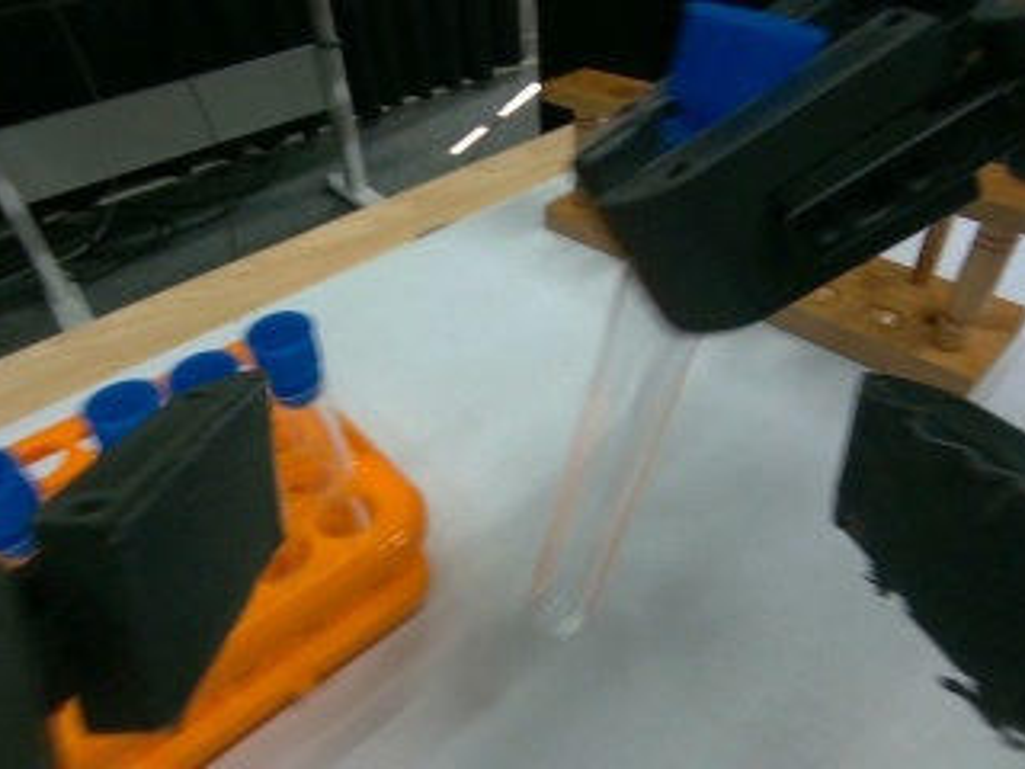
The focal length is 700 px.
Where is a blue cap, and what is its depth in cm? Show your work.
Position in the image: (283, 344)
Edge pixels: (277, 316), (294, 404)
Size in the image = √((294 - 277)² + (404 - 316)²) = 90 px
Actual size ≈ 2.1 cm
Distance from the camera = focal length · actual size / size in the image = 700 · 2.1 / 90 = 16.3 cm
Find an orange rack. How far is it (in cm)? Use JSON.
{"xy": [341, 591], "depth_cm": 19.5}
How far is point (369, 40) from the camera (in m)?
2.16
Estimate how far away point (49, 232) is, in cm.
180.8
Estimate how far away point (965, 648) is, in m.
0.07
